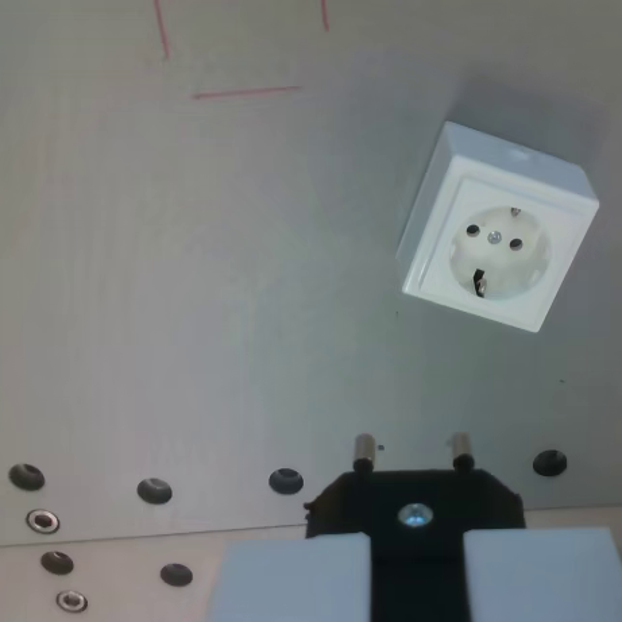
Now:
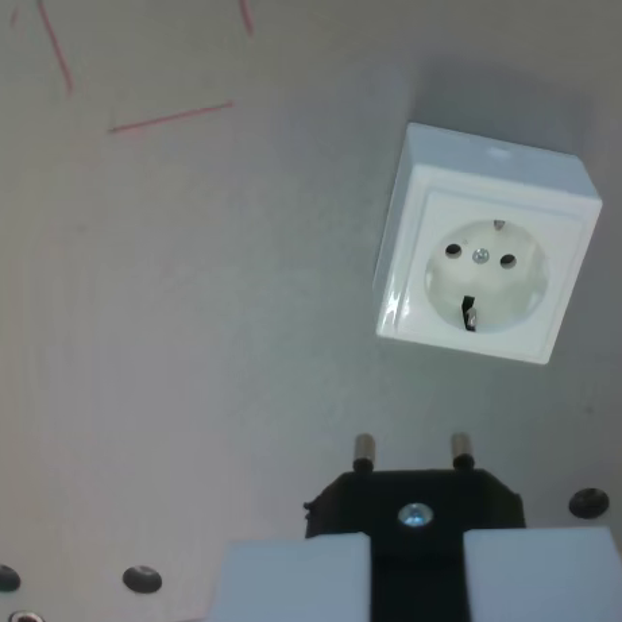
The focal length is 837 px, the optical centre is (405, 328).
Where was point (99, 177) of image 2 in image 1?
[178, 133]
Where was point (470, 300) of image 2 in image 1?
[480, 273]
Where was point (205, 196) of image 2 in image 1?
[266, 161]
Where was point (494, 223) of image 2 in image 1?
[511, 210]
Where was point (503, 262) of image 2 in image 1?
[512, 245]
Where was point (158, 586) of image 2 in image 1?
[168, 498]
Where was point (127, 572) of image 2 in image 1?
[141, 484]
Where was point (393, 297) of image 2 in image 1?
[421, 262]
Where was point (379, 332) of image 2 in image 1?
[404, 290]
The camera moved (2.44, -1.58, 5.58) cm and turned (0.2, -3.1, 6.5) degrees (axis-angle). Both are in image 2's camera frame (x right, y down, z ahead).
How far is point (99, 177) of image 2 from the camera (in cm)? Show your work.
Match in image 1: (178, 133)
Lens distortion: small
Corrected for the turn = (178, 133) rotated by (-0.2, 3.1, -6.5) degrees = (206, 163)
Shift in x = 206 - 99 = 107 px
Pixels from centre = 206 - 405 = -199 px
Depth = (focal length * move right - pixels from centre * move ahead) / shift = (837 * 2.44 - (-199) * 5.58) / 107 = (2042.28 - (-1110.42)) / 107 = 3152.7 / 107 = 29.5 cm
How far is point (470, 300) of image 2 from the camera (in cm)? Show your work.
Match in image 1: (480, 273)
Lens distortion: small
Corrected for the turn = (480, 273) rotated by (-0.2, 3.1, -6.5) degrees = (519, 265)
Shift in x = 519 - 470 = 49 px
Pixels from centre = 519 - 405 = 114 px
Depth = (focal length * move right - pixels from centre * move ahead) / shift = (837 * 2.44 - 114 * 5.58) / 49 = (2042.28 - 636.12) / 49 = 1406.16 / 49 = 28.7 cm
